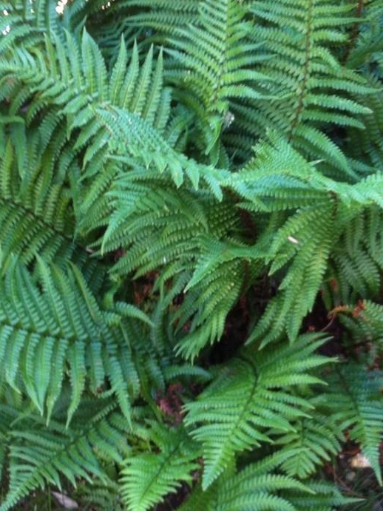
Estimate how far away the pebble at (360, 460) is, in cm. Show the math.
Opposite edges: (349, 462), (369, 462)
Physical size ≈ 7.4 cm
Apparent size = 369 − 349 = 20 px
Focal length ≈ 640 px
Distance from the camera = focal length × physical size ÷ apparent size = 640 × 7.4 ÷ 20 = 236.8 cm
